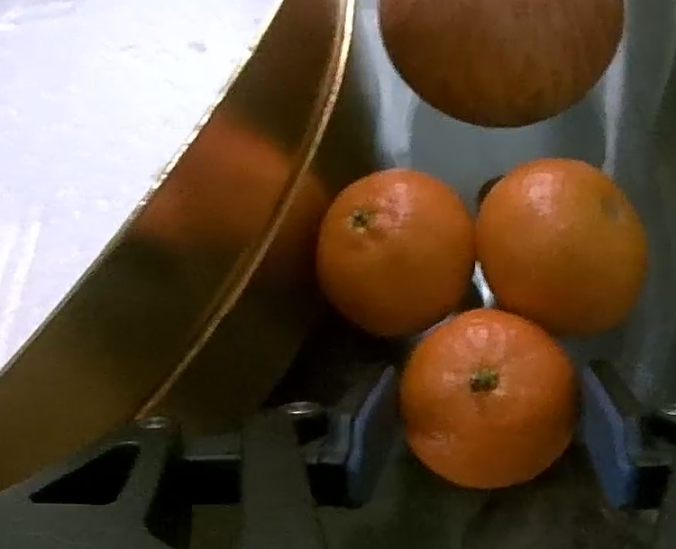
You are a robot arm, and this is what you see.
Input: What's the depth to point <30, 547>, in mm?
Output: It's about 66 mm away.
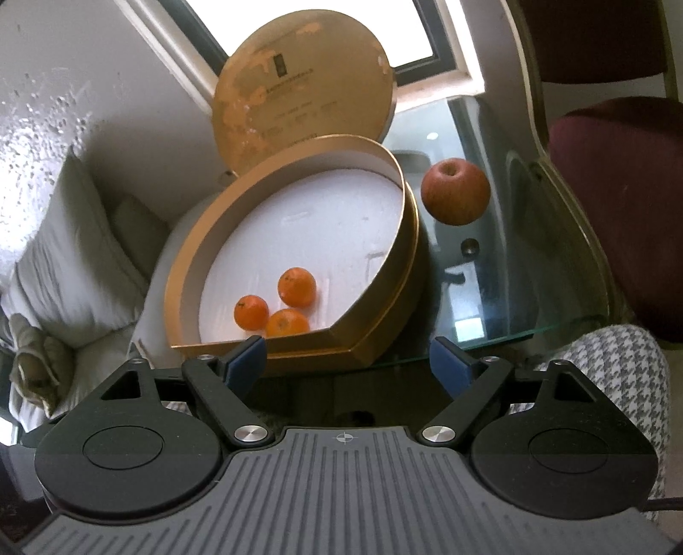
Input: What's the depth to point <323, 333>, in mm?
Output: It's about 261 mm away.
